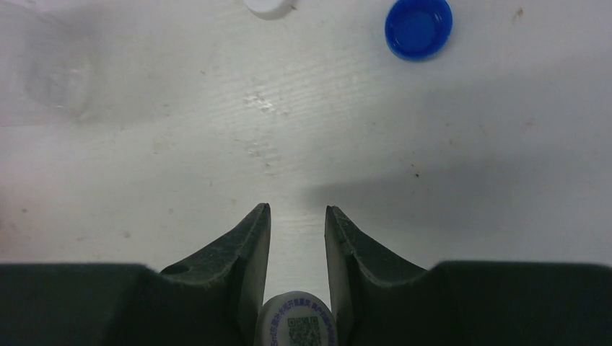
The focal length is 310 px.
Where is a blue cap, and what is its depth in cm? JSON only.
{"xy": [419, 18], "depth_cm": 14.8}
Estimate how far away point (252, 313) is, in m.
0.084
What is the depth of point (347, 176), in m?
0.179
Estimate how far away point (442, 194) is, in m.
0.169
